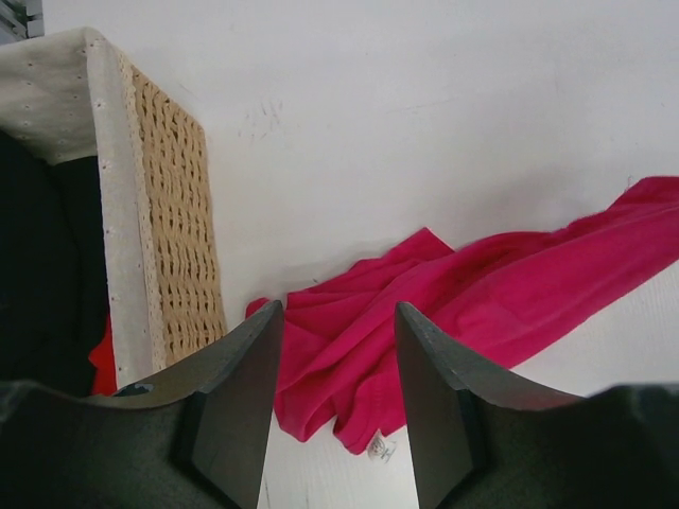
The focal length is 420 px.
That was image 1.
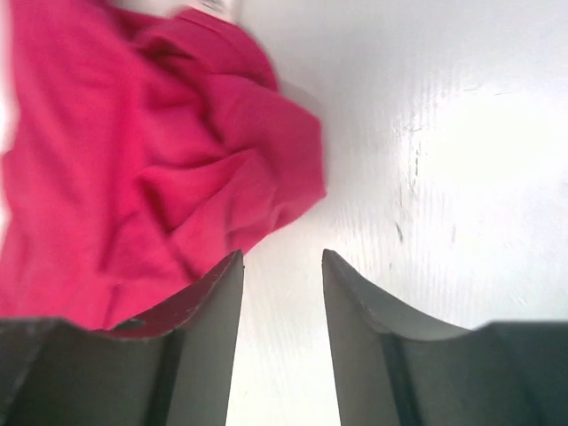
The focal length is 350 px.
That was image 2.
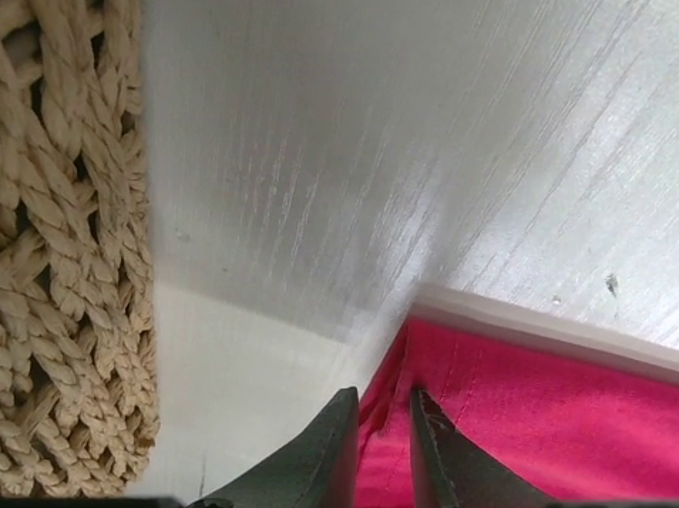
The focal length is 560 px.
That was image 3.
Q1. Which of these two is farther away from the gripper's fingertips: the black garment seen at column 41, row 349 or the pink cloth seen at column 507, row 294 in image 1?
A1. the black garment

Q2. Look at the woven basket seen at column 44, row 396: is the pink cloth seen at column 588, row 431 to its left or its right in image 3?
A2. right

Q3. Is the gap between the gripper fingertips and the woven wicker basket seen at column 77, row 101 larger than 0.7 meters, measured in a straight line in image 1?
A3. no

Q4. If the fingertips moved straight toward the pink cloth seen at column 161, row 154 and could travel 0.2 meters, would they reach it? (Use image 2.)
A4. yes

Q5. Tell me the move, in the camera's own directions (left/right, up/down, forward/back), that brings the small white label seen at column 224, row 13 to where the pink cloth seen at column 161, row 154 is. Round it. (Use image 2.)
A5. 0.04 meters left, 0.08 meters down, 0.02 meters forward

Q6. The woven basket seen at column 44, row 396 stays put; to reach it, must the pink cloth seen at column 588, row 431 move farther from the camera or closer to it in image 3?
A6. closer

